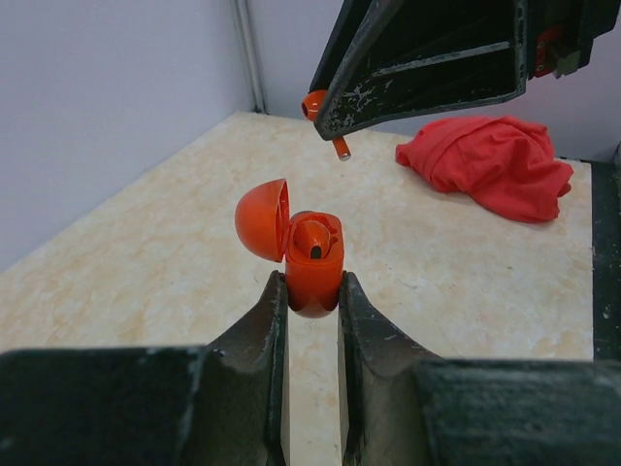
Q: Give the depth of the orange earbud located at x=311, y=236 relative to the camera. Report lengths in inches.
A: Depth: 5.0 in.
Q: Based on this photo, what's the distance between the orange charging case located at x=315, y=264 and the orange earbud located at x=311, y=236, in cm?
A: My estimate is 1.0 cm.
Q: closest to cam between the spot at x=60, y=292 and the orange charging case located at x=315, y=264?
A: The orange charging case located at x=315, y=264 is nearer the lens.
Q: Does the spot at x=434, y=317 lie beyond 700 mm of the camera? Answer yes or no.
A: No
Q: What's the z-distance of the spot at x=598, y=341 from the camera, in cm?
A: 37.7 cm, roughly.
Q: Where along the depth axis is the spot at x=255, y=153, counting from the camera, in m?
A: Its depth is about 0.713 m.
